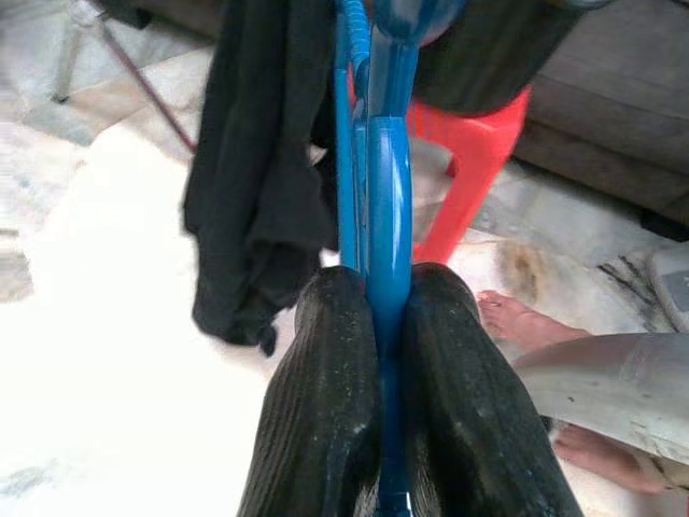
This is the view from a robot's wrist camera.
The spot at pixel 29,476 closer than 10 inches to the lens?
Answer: No
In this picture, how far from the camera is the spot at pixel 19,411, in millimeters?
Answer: 738 millimeters
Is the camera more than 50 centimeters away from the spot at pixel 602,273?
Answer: Yes
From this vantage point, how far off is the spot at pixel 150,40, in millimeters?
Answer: 1158 millimeters
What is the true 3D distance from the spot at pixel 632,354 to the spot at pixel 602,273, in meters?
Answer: 0.846 meters
